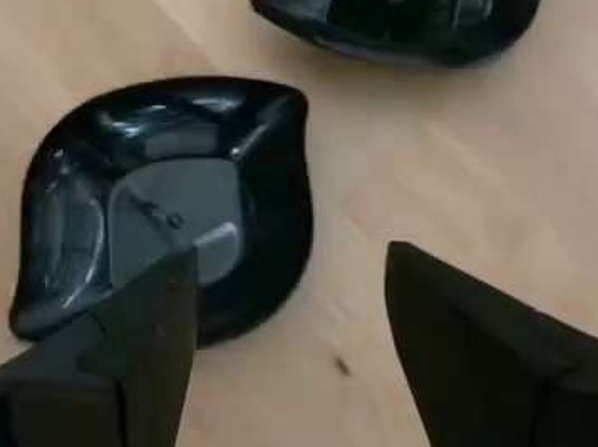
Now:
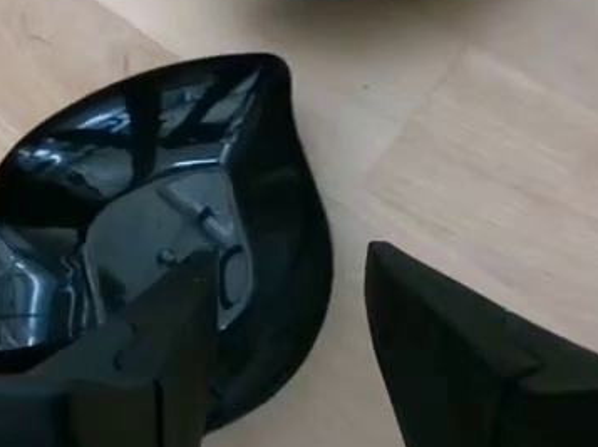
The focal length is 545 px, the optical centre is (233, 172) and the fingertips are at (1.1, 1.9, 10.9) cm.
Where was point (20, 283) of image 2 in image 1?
[59, 211]
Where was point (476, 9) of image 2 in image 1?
[442, 95]
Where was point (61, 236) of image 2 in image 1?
[96, 183]
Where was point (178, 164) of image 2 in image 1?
[200, 152]
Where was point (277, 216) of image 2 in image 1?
[274, 207]
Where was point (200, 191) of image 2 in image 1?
[212, 176]
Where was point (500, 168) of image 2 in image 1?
[436, 210]
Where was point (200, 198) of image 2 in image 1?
[211, 181]
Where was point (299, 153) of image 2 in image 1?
[303, 167]
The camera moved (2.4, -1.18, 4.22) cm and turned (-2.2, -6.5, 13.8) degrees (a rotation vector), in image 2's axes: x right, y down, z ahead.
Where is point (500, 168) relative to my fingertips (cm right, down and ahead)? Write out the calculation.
Same point in image 1: (436, 210)
Lens distortion: small
Corrected for the turn = (436, 210) rotated by (2.2, 6.5, -13.8) degrees = (510, 131)
Disparity in y = 131 - 168 = -37 px
Pixels from centre = 131 - 172 = -41 px
Depth = (focal length * move down - pixels from centre * move ahead) / disparity = (545 * (-1.18) - (-41) * 4.22) / (-37) = (-643.1 - (-173.02)) / (-37) = -470.08 / (-37) = 12.7 cm
Right of the camera = (x - centre x) * depth / focal length = (500 - 233) * 12.7 / 545 = 6.2 cm
Down from the camera = (y - centre y) * depth / focal length = (168 - 172) * 12.7 / 545 = -0.1 cm
From the fingertips = (right, down, depth) - fingertips = (6.2, -0.1, 12.7) - (1.1, 1.9, 10.9) = (5.1, -2.0, 1.8) cm
Would the fingertips close on that exact spot? no
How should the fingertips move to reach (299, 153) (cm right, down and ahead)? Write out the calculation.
Same point in image 1: (303, 167)
Lens distortion: small
Corrected for the turn = (303, 167) rotated by (2.2, 6.5, -13.8) degrees = (361, 121)
Disparity in x = 361 - 299 = 62 px
Pixels from centre = 361 - 233 = 128 px
Depth = (focal length * move right - pixels from centre * move ahead) / disparity = (545 * 2.4 - 128 * 4.22) / 62 = (1308 - 540.16) / 62 = 767.84 / 62 = 12.4 cm
Right of the camera = (x - centre x) * depth / focal length = (299 - 233) * 12.4 / 545 = 1.5 cm
Down from the camera = (y - centre y) * depth / focal length = (153 - 172) * 12.4 / 545 = -0.4 cm
From the fingertips = (right, down, depth) - fingertips = (1.5, -0.4, 12.4) - (1.1, 1.9, 10.9) = (0.4, -2.3, 1.5) cm
Would the fingertips close on that exact spot? no
